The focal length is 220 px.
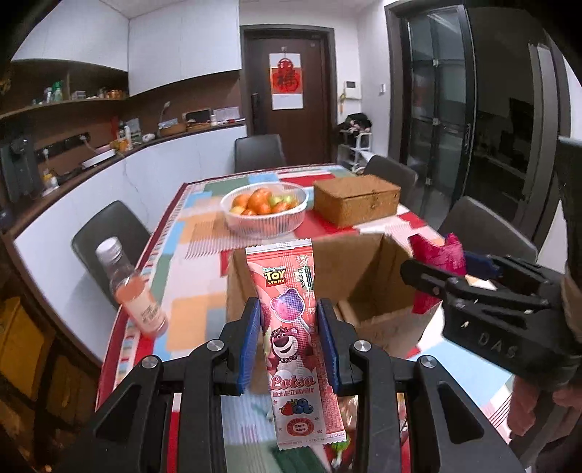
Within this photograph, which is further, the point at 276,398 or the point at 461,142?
the point at 461,142

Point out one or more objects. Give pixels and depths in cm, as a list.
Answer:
- magenta pouch (438, 254): 12.8 cm
- open cardboard box (367, 276): 36.0 cm
- long pink Lotso lollipop packet (291, 334): 11.2 cm
- woven lidded basket (356, 201): 58.9 cm

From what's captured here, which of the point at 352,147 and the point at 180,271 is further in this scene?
the point at 352,147

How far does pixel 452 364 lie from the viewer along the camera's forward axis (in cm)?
26.0

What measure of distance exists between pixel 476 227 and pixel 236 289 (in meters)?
0.72

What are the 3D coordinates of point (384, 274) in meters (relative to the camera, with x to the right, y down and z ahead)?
(0.154, 0.043, 0.336)

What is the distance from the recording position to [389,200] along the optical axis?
63.8cm

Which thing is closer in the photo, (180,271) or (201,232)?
(180,271)

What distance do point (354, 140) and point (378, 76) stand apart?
2.466 feet

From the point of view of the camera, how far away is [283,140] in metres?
2.29

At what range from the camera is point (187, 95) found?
1.61 m

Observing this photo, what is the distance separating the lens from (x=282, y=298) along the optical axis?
118 mm

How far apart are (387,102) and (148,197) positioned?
2233 millimetres

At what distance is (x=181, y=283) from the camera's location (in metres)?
0.46

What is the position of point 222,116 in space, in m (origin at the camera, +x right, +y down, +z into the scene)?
(-0.631, -1.237, 1.793)

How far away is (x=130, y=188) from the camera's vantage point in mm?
1240

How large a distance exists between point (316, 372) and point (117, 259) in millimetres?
315

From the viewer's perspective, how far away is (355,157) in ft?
6.82
